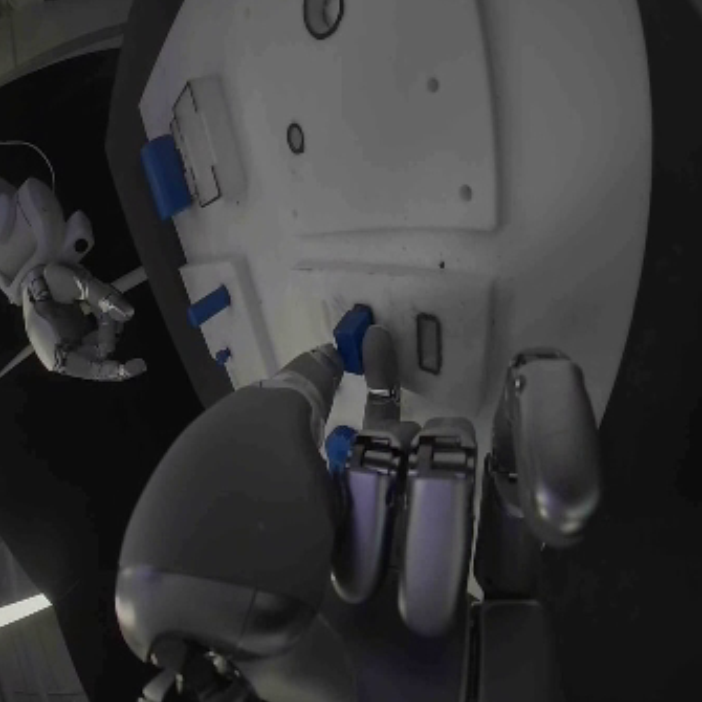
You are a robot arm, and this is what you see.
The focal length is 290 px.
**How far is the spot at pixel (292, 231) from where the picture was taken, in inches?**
6.0 inches

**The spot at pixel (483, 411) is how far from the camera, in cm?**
12.8 centimeters

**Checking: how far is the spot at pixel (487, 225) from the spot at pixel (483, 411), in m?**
0.071 meters

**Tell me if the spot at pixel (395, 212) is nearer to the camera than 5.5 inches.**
Yes

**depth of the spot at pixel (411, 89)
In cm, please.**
8.3 centimeters

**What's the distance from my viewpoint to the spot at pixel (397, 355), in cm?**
14.0 centimeters

